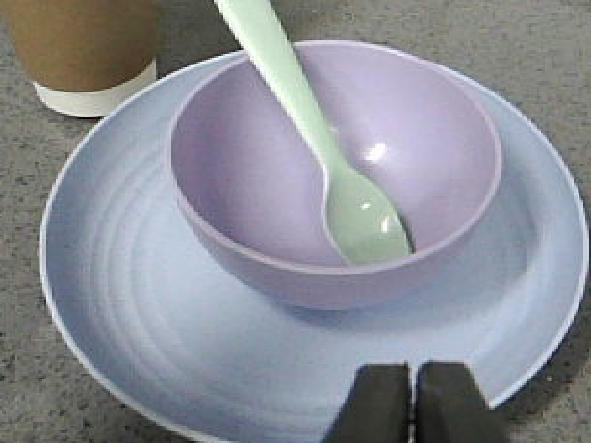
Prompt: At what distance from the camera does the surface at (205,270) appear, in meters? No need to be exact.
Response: I'd estimate 0.40 m.

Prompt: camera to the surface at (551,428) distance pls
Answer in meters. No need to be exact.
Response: About 0.35 m from the camera.

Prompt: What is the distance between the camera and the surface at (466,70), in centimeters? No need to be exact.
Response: It's 50 cm away.

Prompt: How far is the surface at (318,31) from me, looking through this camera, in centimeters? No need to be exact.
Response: The surface at (318,31) sits about 52 cm away.

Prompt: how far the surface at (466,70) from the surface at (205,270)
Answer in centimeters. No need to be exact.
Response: I'd say 19 cm.

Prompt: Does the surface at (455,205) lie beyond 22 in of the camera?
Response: No.

